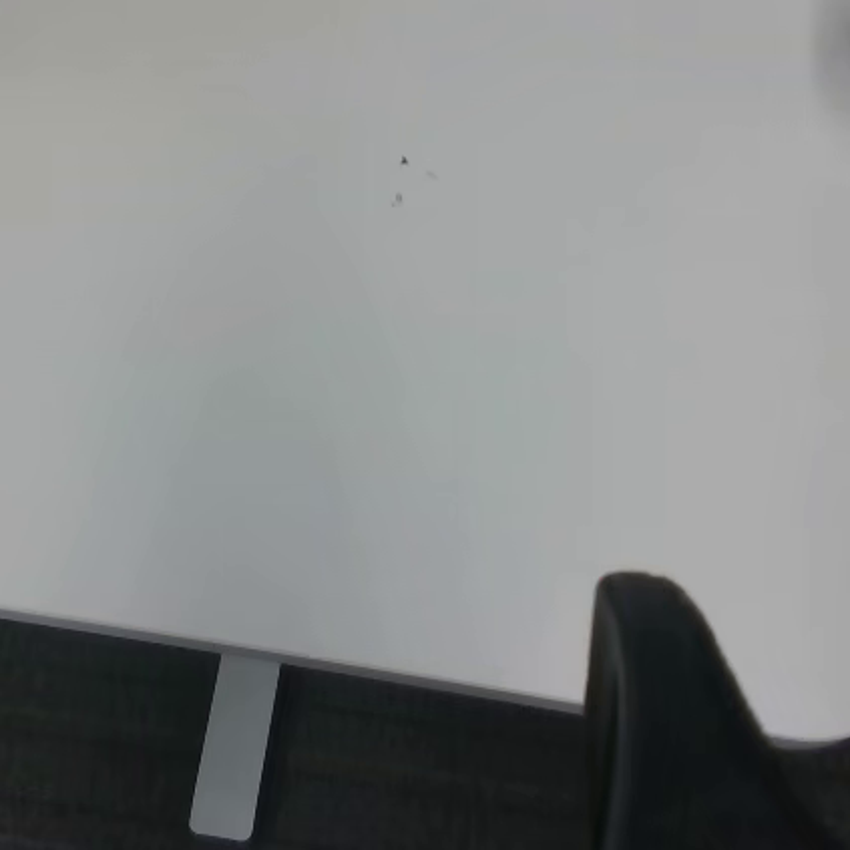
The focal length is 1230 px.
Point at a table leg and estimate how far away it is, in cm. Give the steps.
Position in the image: (226, 790)
Edge pixels: (206, 743), (264, 752)
Size in the image = sqrt((264 - 206)^2 + (752 - 743)^2) = 59 px
Real size ≈ 6.4 cm
Depth = focal length * real size / size in the image = 1230 * 6.4 / 59 = 133.4 cm
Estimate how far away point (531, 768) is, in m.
1.369
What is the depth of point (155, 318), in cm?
53.9
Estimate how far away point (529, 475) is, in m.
0.505
